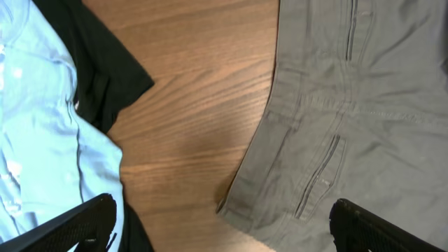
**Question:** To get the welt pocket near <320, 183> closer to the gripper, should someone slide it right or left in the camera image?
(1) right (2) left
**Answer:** (2)

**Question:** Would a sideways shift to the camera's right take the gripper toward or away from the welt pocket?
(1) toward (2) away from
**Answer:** (1)

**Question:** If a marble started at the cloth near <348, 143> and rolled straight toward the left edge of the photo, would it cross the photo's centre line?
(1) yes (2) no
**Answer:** (1)

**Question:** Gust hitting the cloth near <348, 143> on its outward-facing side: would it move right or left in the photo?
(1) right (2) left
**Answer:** (2)

